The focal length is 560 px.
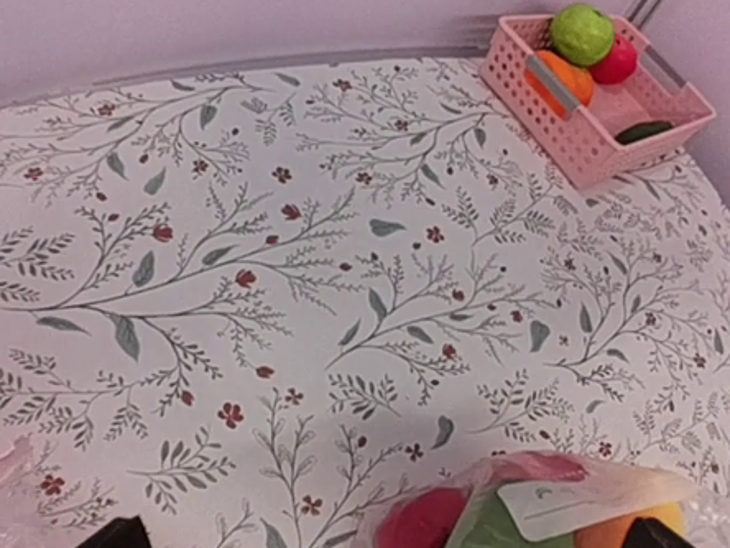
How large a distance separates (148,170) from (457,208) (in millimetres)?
276

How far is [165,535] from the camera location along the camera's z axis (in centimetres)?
30.4

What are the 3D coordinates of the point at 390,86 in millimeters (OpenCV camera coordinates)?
(27, -200, 576)

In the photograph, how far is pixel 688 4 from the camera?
2.278 feet

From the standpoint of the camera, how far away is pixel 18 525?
274 mm

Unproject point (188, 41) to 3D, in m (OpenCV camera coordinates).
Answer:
(-0.172, -0.224, 0.494)

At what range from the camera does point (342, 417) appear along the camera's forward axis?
37.8 centimetres

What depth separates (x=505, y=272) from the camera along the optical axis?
1.605 ft

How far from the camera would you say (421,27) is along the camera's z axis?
0.622 metres

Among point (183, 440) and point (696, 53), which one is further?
point (696, 53)

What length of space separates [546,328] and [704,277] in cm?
27.0

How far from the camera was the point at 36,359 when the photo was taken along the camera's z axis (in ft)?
1.090

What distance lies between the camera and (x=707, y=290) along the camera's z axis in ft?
1.869

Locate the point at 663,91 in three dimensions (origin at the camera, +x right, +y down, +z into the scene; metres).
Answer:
(0.423, -0.261, 0.692)

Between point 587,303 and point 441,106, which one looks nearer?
point 587,303

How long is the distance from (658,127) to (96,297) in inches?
25.89

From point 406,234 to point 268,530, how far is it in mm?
266

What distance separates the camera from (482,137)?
578 mm

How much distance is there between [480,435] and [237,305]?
0.666 ft

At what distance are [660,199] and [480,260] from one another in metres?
0.312

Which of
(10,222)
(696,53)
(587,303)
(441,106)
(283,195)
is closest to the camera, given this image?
(10,222)

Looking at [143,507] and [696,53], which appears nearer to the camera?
[143,507]

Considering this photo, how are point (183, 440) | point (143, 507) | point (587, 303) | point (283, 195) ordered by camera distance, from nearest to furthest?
point (143, 507)
point (183, 440)
point (283, 195)
point (587, 303)
